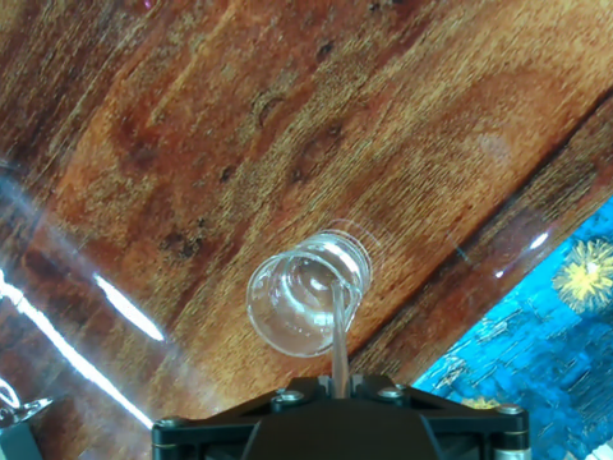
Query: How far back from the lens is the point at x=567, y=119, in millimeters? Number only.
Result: 482
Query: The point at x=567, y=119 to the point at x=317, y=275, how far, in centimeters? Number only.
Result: 26.1
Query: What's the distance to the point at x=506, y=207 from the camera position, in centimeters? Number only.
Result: 50.7
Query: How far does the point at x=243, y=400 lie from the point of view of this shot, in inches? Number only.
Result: 23.9
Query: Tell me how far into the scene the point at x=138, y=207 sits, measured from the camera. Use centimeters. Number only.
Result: 60.3
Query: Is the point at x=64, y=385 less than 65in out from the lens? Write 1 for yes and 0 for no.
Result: 1
